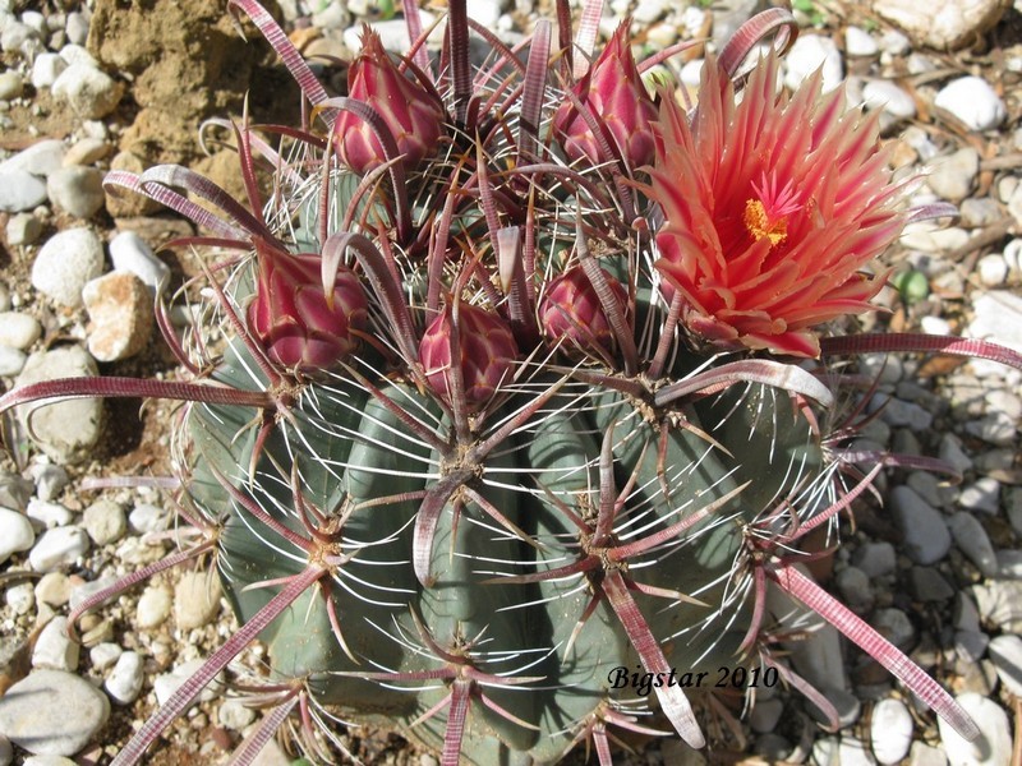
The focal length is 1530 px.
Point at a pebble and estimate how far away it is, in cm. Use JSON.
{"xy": [65, 415], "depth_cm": 43.2}
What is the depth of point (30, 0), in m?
0.506
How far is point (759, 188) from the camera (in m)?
0.309
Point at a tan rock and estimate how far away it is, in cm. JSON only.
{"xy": [118, 315], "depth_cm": 44.7}
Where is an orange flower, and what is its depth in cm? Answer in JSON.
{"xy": [769, 210], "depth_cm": 30.6}
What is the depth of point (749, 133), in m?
0.305
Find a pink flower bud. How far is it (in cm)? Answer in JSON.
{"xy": [610, 107], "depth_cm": 32.9}
